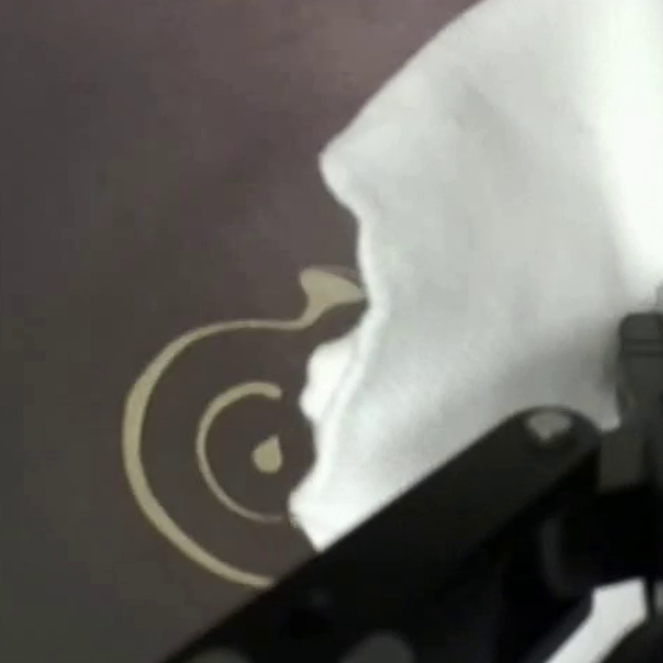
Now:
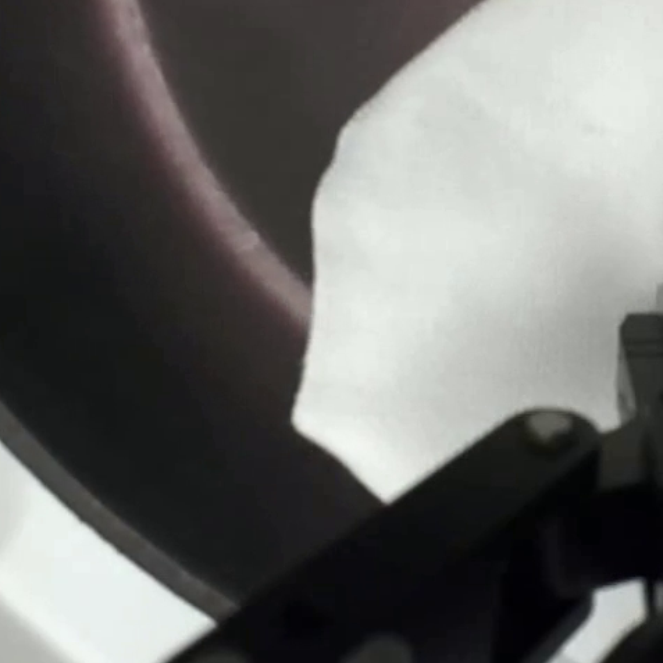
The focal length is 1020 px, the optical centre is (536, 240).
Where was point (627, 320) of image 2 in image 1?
moved
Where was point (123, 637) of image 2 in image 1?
out of view
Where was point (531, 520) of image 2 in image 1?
on the gripper
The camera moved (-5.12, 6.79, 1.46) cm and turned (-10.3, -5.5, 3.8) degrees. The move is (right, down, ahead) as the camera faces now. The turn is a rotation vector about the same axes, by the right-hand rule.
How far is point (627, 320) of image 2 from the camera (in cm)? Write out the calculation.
Same point in image 1: it moved, so can't triangulate
Depth ≈ 16.0 cm
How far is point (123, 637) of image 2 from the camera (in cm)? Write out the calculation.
Same point in image 1: out of view, so can't triangulate
Depth ≈ 30.4 cm
